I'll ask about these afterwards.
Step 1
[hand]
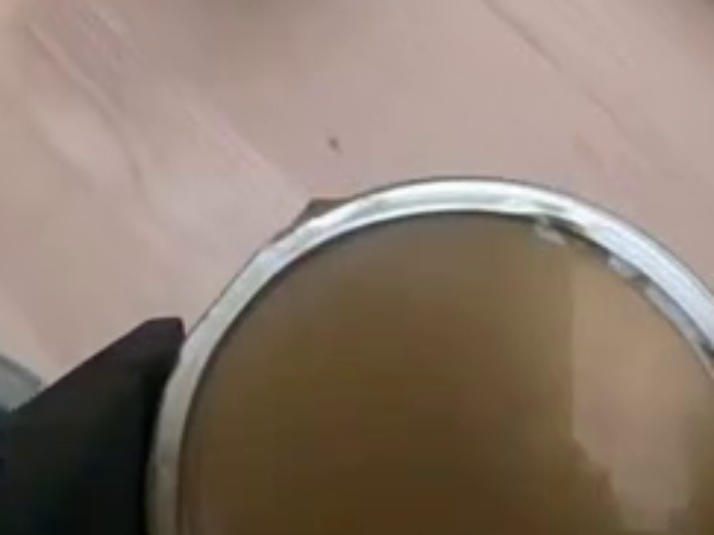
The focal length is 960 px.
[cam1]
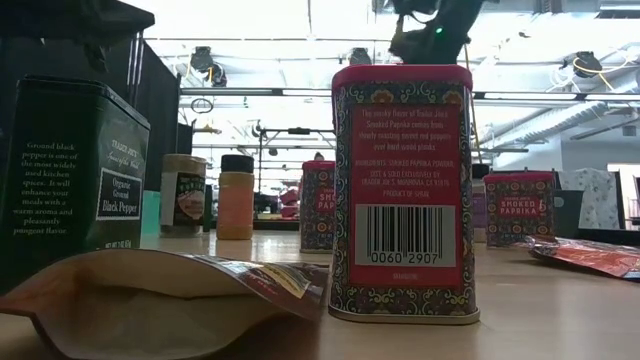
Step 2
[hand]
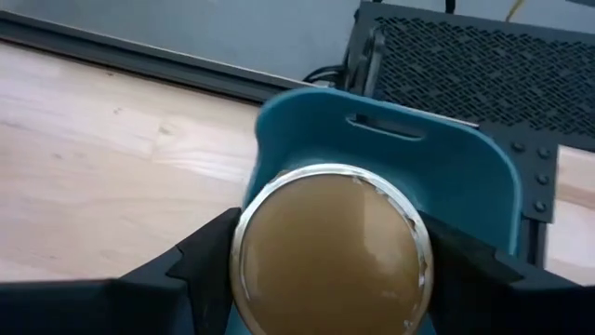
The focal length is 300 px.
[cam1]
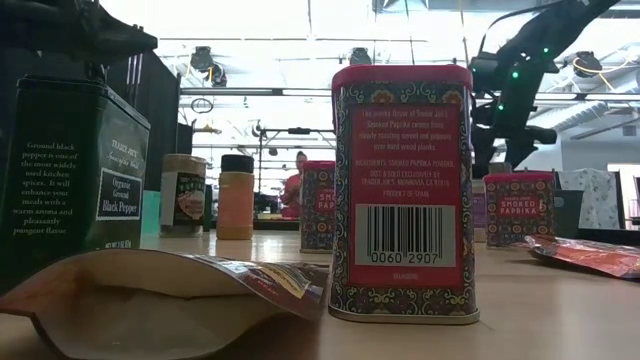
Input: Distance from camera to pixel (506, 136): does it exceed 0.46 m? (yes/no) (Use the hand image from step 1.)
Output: No.
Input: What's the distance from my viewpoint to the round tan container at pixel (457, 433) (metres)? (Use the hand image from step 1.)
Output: 0.083
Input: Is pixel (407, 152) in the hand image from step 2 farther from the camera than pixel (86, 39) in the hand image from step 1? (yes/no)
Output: No.
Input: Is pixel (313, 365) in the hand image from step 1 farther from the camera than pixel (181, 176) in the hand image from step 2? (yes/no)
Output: No.
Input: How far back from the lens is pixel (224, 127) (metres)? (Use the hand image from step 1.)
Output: 0.321
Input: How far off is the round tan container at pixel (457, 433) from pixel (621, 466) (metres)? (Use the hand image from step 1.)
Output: 0.014
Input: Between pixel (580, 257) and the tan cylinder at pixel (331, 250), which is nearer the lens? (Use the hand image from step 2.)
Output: tan cylinder at pixel (331, 250)
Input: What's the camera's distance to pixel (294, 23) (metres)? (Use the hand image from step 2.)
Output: 1.159
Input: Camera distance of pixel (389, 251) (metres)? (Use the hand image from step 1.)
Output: 0.086
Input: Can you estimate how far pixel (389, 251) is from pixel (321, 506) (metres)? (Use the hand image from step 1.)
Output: 0.023
